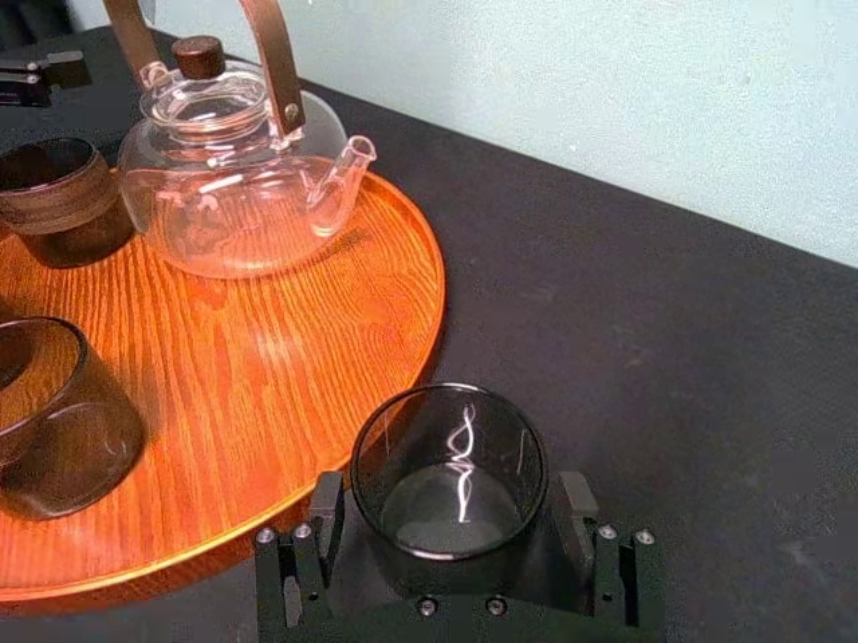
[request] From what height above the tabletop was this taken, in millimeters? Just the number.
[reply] 214
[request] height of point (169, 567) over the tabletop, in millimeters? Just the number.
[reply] 19
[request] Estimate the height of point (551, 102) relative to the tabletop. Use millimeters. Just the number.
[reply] 42
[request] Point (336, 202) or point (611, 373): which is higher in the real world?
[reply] point (336, 202)
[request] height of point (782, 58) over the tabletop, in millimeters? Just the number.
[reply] 100
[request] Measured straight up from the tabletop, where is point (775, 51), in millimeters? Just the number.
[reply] 103
